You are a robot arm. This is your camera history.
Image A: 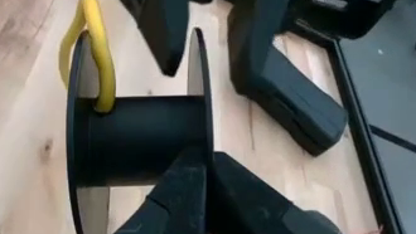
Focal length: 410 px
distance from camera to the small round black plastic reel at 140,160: 0.121 m.
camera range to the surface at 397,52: 3.077 m.
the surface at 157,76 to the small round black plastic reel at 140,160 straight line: 0.374 m.
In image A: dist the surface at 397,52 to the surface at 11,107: 3.162 m.
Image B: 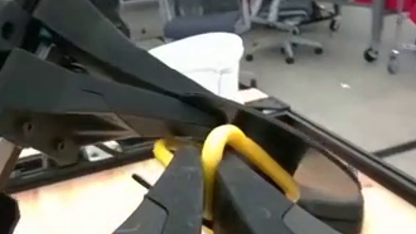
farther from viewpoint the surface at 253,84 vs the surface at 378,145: The surface at 253,84.
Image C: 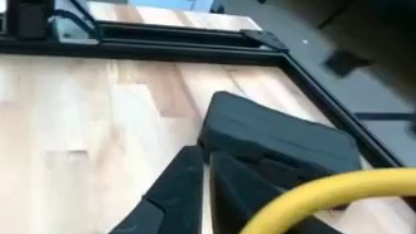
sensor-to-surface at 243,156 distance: 0.392 m.
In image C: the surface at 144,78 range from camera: 0.500 m.
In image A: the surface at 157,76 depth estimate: 0.488 m.
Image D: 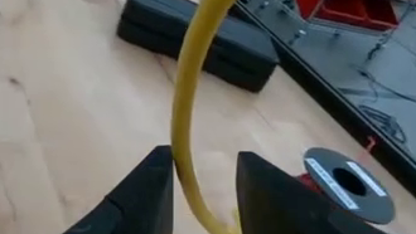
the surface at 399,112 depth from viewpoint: 2.932 m.
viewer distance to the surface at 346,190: 0.282 m.
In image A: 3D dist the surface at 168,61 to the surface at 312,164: 0.448 m.
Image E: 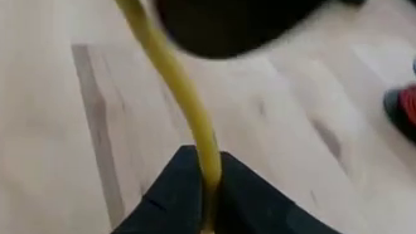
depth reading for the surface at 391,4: 0.419 m.
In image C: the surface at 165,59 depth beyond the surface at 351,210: 0.136 m.
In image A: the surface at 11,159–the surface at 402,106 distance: 2.624 m.
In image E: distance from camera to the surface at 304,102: 0.263 m.
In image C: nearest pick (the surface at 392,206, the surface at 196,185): The surface at 196,185.
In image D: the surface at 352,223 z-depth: 0.071 m.
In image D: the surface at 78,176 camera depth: 0.227 m.
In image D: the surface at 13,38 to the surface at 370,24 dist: 3.500 m.
